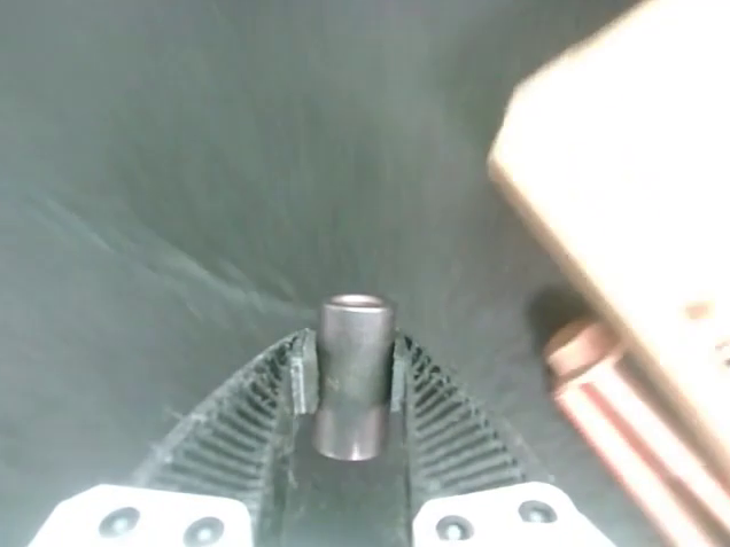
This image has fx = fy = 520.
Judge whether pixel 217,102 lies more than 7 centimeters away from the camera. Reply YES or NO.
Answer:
YES.
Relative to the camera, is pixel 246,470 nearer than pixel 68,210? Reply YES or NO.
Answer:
YES.
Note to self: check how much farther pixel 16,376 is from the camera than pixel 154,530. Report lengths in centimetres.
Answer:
12.2
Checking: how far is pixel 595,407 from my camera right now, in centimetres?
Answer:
15.0
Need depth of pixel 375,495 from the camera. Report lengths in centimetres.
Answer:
16.7
